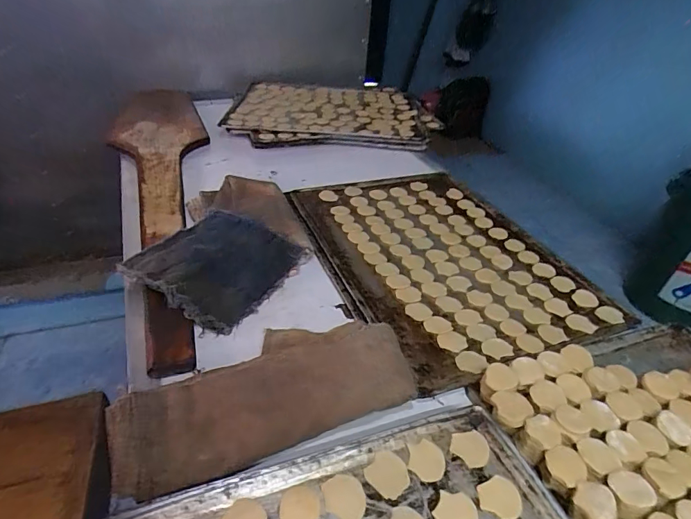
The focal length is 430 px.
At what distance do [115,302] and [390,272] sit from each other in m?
1.10

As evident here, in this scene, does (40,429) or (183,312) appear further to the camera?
(40,429)

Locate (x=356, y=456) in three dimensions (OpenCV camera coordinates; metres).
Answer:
(0.009, 0.160, 0.348)

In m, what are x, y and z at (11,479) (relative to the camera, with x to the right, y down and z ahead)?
(-0.711, 0.469, 0.917)

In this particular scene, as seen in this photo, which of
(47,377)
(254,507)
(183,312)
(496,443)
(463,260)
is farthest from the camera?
(47,377)

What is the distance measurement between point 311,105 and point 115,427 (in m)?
0.86

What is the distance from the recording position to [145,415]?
378mm

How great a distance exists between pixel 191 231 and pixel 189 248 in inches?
1.52

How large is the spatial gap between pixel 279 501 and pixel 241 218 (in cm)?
39.6

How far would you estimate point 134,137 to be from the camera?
0.84 meters

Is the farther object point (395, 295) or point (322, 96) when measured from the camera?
point (322, 96)

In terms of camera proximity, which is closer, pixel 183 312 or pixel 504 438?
pixel 504 438

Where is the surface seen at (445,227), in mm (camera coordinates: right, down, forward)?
(166, -53, 714)

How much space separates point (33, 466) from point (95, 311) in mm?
535

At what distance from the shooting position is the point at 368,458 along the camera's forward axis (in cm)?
34.9

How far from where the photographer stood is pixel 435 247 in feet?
2.17

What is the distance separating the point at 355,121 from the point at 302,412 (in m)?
0.79

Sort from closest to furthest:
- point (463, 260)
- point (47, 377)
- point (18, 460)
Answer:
point (463, 260) → point (18, 460) → point (47, 377)

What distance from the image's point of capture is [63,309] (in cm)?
135.7

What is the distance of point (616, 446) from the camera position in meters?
0.38

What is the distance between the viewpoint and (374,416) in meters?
0.42

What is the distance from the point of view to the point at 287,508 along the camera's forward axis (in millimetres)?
314

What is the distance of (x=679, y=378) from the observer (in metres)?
0.45
